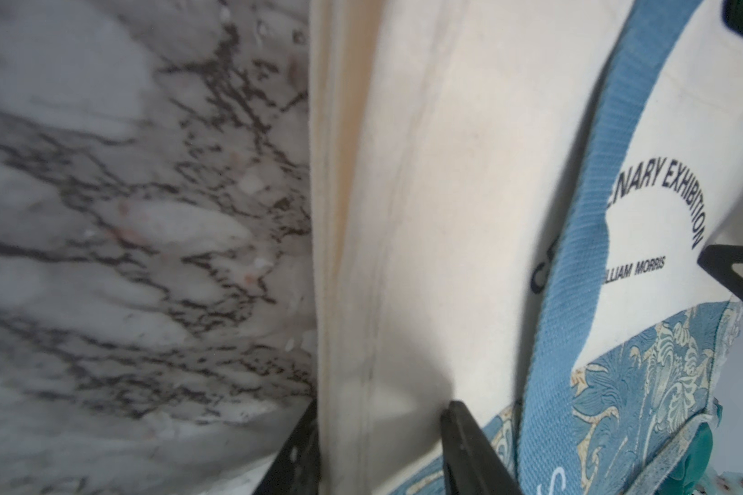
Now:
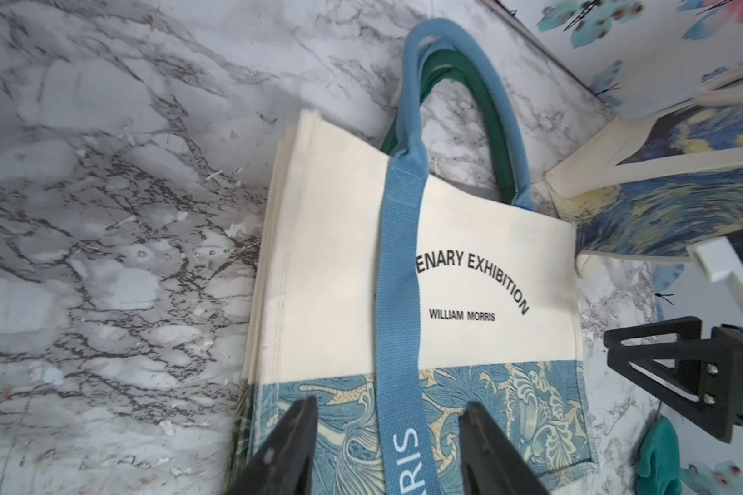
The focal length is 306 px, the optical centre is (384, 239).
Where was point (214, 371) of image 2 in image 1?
[269, 324]
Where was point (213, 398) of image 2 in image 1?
[261, 374]
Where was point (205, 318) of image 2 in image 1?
[264, 205]
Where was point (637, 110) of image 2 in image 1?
out of view
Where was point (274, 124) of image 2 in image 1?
out of view
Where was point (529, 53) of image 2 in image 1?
out of view
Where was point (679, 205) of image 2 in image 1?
out of view
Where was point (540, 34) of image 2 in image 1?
out of view
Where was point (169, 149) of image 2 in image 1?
out of view
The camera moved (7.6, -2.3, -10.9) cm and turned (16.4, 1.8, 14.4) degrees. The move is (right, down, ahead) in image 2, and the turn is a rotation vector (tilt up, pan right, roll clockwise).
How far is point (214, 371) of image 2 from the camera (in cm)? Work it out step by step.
Same point in image 1: (269, 324)
Lens distortion: small, but non-square pixels can throw off triangulation
Depth: about 17.8 cm
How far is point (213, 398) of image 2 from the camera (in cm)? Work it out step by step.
Same point in image 1: (261, 374)
Lens distortion: small, but non-square pixels can throw off triangulation
Depth: about 17.6 cm
